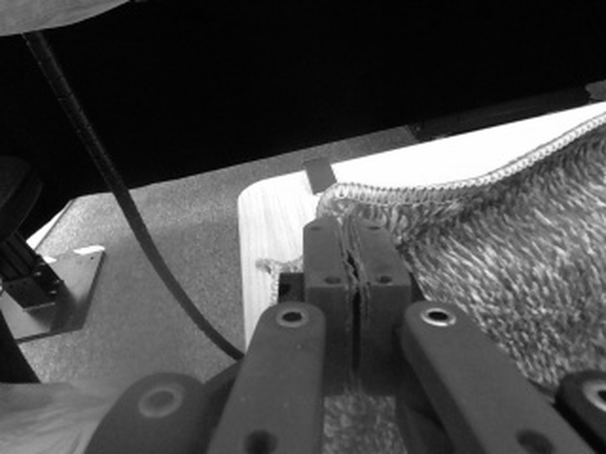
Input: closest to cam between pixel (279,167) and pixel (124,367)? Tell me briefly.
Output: pixel (124,367)
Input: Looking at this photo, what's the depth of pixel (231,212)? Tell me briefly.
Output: That's 147.2 centimetres.
